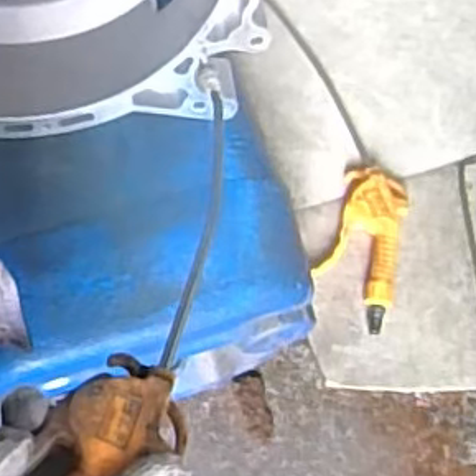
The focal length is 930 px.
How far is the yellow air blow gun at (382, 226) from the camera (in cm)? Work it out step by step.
Edges: (361, 163), (377, 334)
True size ≈ 16.4 cm
Size in the image = √((377 - 361)² + (334 - 163)²) = 172 px
Distance = focal length · true size / size in the image = 930 · 16.4 / 172 = 88.7 cm
